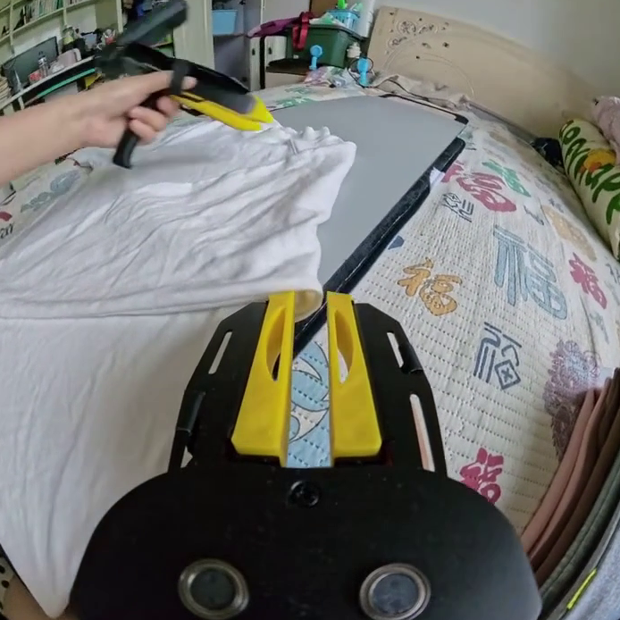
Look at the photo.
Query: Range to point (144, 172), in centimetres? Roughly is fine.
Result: About 34 cm from the camera.
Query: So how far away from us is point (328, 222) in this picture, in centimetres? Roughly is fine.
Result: I'd say 28 cm.
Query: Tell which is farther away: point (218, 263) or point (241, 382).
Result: It's point (218, 263).
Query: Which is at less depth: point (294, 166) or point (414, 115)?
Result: That would be point (294, 166).
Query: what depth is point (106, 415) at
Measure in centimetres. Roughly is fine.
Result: Looks like 15 cm.
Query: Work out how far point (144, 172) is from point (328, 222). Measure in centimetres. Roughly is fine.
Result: It's about 34 cm.
